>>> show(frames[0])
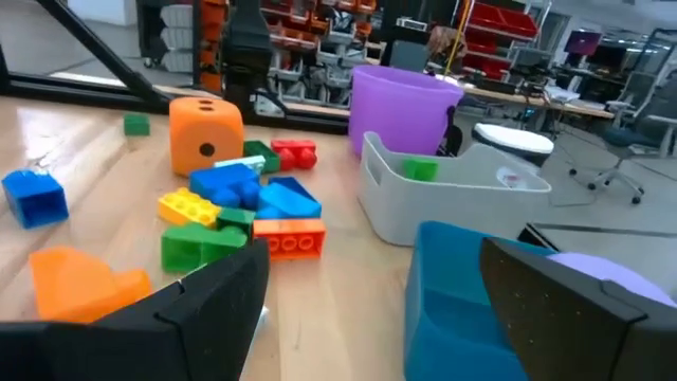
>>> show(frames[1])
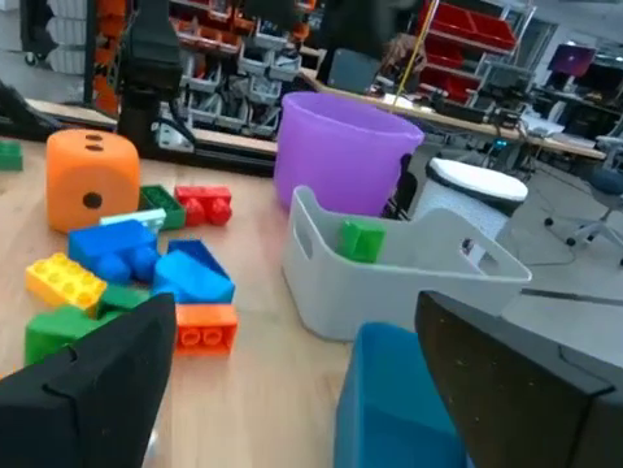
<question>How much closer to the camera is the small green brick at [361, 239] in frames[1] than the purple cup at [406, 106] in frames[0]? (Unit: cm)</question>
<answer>8.1 cm</answer>
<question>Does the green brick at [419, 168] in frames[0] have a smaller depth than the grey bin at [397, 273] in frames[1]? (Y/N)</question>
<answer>N</answer>
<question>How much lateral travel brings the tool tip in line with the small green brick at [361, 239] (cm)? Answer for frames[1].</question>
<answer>Right by 9.2 cm</answer>
